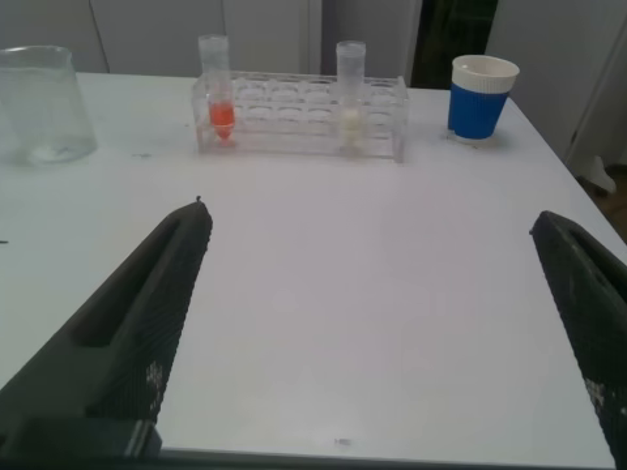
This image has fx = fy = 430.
[request] 60 centimeters — is point 588,107 closer than that to the camera?
(a) Yes
(b) No
[reply] (b) No
[request] Camera distance of point 195,64?
(a) 80.6 centimeters
(b) 139.5 centimeters
(c) 241.2 centimeters
[reply] (b) 139.5 centimeters
[request] distance camera point 414,135
(a) 54.8 centimeters
(b) 33.7 centimeters
(c) 89.1 centimeters
[reply] (a) 54.8 centimeters
[request] What's the 3D distance point 588,107 to point 333,265?
(a) 153.3 centimeters
(b) 288.5 centimeters
[reply] (a) 153.3 centimeters
